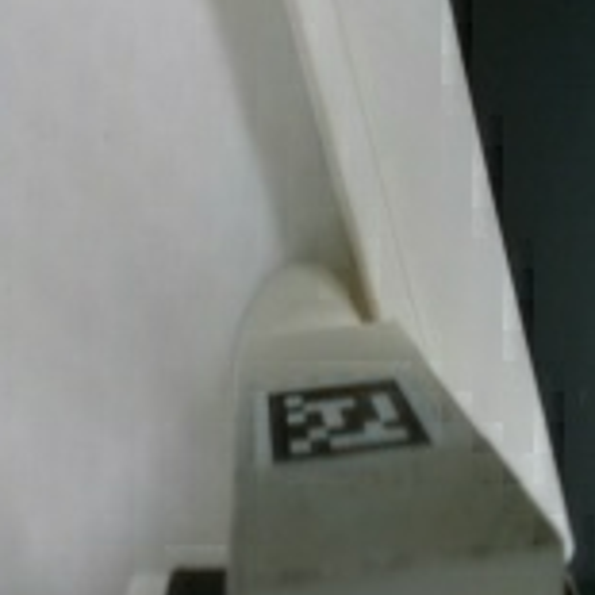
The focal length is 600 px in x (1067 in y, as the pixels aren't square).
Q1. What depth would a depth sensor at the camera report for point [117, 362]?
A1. I'd say 0.145 m.

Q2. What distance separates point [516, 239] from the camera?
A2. 0.157 m, roughly.

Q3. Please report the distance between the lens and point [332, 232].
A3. Around 0.147 m.

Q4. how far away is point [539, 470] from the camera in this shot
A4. Depth: 0.135 m.

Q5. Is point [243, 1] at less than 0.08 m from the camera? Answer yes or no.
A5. no

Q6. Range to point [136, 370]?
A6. 0.145 m, roughly.

